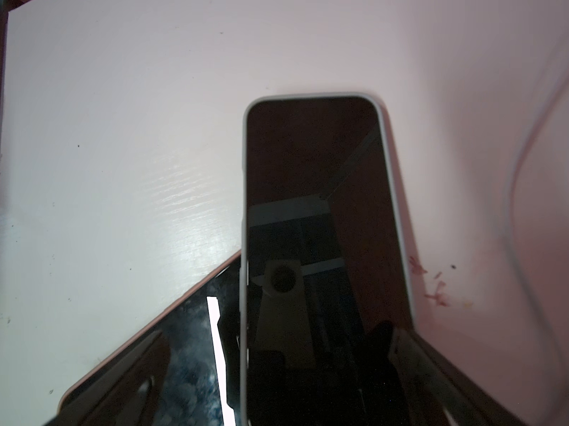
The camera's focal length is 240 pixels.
For a straight-on approach to the phone near <324, 291>, what lateral and vertical repositioning does the gripper need first?
A. right: 2.2 centimetres, up: 0.1 centimetres
B. left: 2.2 centimetres, up: 0.1 centimetres
Answer:
A.
How far must I push the gripper forward so the fingertips line up with the phone near <324, 291>?
A. 5.4 centimetres
B. 1.3 centimetres
C. 2.6 centimetres
Answer:
C.
